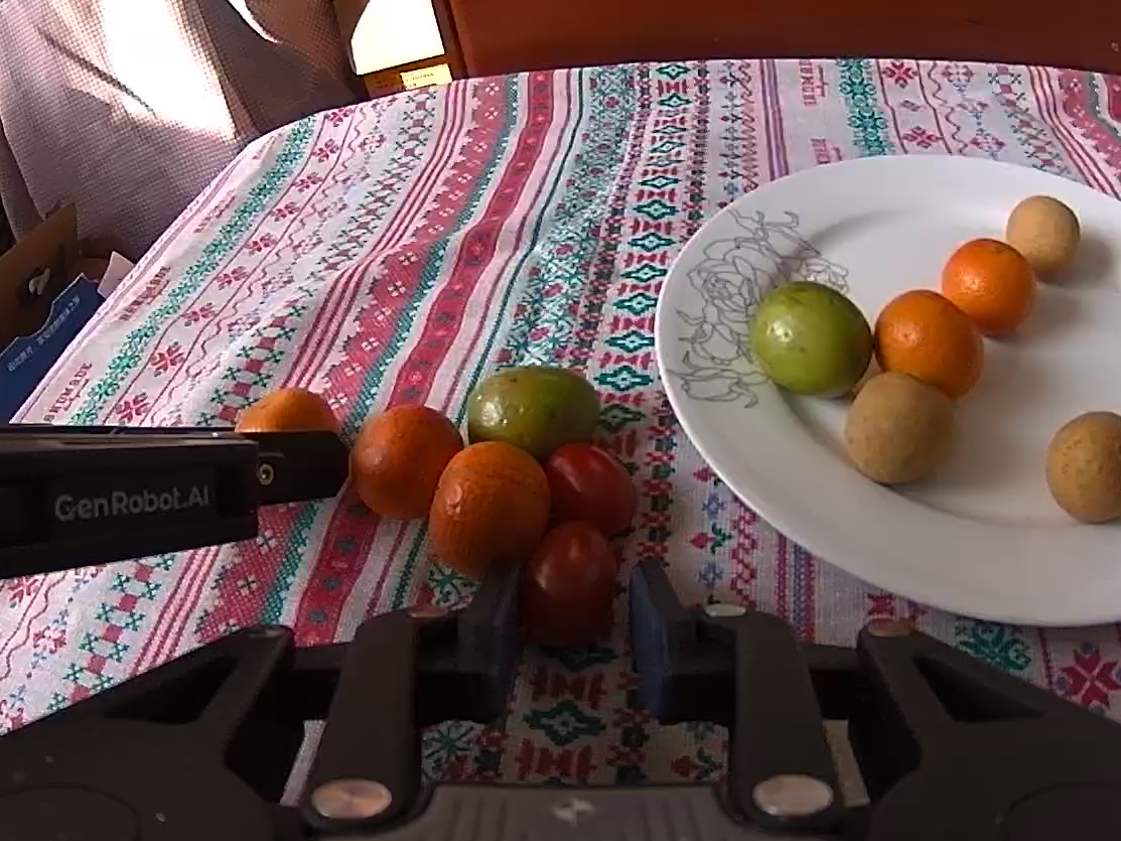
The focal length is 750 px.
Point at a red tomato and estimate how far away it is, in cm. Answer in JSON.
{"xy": [589, 486], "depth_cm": 17.7}
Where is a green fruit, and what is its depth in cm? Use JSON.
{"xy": [808, 331], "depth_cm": 18.3}
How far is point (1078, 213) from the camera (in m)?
0.229
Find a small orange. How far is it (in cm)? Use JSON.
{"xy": [925, 336], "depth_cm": 17.4}
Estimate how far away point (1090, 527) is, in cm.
14.6
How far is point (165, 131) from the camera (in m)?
0.523
